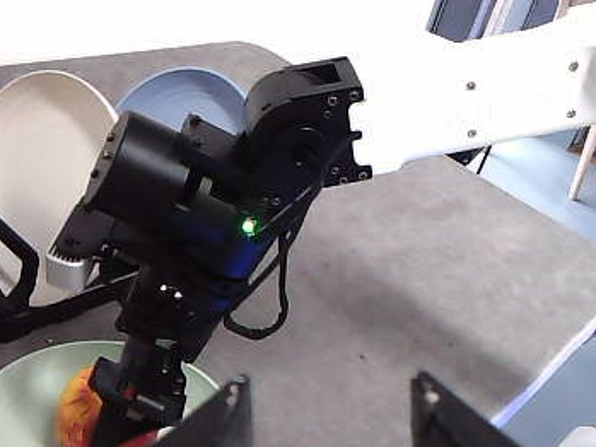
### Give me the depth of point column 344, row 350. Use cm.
75.3 centimetres

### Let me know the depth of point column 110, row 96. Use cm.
106.6 centimetres

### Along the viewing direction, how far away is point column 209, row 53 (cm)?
128.8 centimetres

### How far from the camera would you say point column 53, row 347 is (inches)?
24.5 inches

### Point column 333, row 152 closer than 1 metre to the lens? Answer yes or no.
yes

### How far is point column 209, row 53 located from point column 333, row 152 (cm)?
92.5 centimetres

